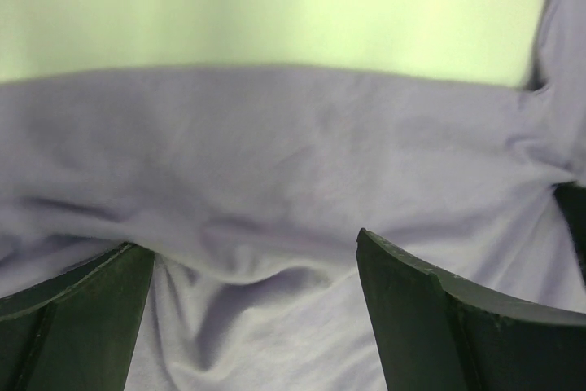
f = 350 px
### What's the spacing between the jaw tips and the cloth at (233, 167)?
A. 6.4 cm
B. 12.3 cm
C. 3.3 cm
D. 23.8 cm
C. 3.3 cm

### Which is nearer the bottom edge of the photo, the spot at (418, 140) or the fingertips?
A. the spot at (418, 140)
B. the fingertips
B. the fingertips

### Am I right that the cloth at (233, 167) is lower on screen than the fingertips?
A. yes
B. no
B. no

